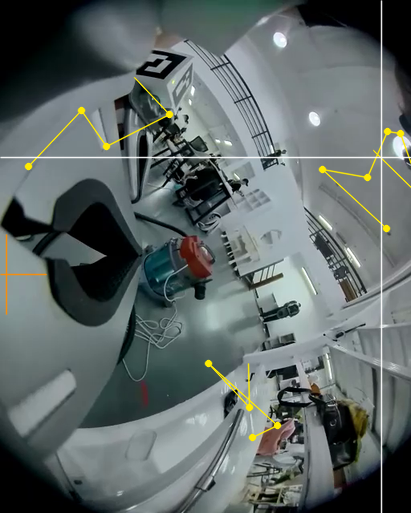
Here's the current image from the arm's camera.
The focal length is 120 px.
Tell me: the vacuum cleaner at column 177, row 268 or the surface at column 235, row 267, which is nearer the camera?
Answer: The vacuum cleaner at column 177, row 268
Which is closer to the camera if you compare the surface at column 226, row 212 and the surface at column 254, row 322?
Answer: The surface at column 254, row 322
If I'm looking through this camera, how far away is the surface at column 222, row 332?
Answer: 1.28 m
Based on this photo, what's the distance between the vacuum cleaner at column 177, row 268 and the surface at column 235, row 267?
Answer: 2.82 m
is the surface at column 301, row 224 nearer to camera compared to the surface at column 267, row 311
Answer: Yes
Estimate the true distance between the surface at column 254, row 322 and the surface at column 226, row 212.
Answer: 3.37 m
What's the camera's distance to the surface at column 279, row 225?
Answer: 3.05 m
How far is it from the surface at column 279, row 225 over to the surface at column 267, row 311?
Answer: 3.32 m
